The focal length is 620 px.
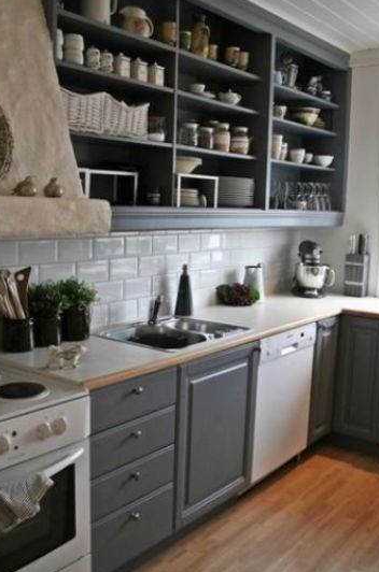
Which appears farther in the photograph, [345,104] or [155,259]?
[345,104]

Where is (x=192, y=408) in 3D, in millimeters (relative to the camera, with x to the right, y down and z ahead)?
(11, 503, 2568)

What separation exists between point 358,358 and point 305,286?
619 mm

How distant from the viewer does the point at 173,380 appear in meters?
2.44

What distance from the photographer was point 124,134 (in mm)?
2545

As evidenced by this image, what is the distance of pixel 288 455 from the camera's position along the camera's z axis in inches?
132

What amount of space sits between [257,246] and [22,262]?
6.11 feet

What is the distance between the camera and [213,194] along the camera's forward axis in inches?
127

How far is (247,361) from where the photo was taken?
9.44ft

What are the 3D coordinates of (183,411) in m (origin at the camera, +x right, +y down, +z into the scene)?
(-0.02, 0.51, 2.52)

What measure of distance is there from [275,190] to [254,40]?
3.24 ft

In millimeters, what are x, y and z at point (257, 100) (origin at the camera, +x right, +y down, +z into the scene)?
(371, -1008, 3376)

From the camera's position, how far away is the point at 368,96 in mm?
4142

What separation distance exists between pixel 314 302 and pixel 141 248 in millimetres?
1304

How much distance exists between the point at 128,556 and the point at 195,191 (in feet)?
5.40

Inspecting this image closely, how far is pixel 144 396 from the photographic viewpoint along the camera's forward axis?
231 centimetres

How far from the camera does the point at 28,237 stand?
6.78ft

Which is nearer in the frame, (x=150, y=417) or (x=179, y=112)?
(x=150, y=417)

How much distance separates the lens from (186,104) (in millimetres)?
3158

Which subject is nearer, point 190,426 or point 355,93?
point 190,426

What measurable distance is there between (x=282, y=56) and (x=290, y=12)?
1.54ft

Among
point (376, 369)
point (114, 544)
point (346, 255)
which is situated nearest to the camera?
point (114, 544)

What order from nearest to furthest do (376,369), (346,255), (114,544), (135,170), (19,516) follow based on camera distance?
(19,516) < (114,544) < (135,170) < (376,369) < (346,255)
